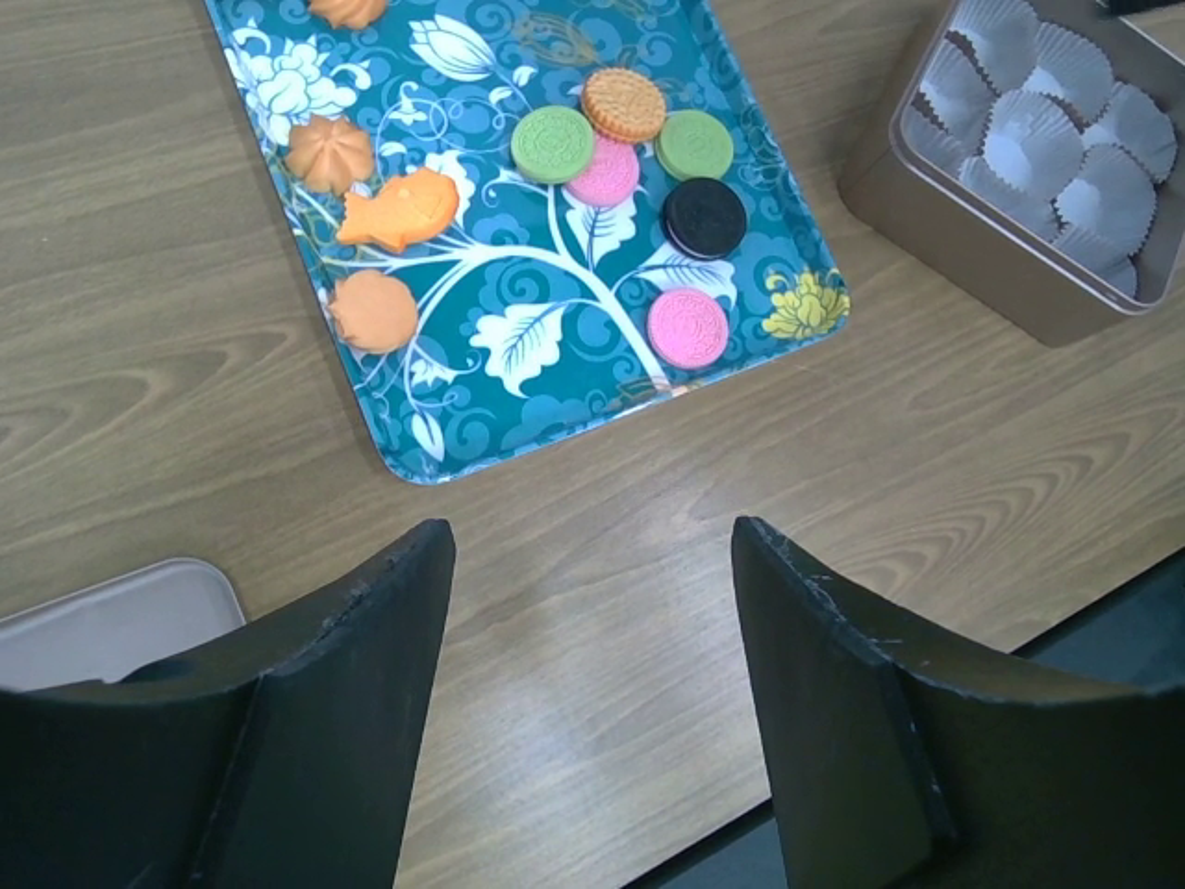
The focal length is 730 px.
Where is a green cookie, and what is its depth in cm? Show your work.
Pixel: (552, 143)
Opposite edges: (511, 145), (595, 145)
Apparent size = 595 - 511 = 84 px
Actual size ≈ 4.3 cm
Distance = focal length × actual size / apparent size = 730 × 4.3 / 84 = 37.4 cm
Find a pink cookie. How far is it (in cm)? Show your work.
Pixel: (686, 323)
Opposite edges: (648, 329), (728, 329)
Apparent size = 728 - 648 = 80 px
Actual size ≈ 4.3 cm
Distance = focal length × actual size / apparent size = 730 × 4.3 / 80 = 39.2 cm
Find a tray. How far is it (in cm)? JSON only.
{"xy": [528, 352], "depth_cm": 36.2}
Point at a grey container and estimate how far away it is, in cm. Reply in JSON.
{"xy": [891, 186], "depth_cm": 40.4}
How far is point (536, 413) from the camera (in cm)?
35.7
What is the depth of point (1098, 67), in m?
0.462
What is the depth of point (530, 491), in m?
0.351
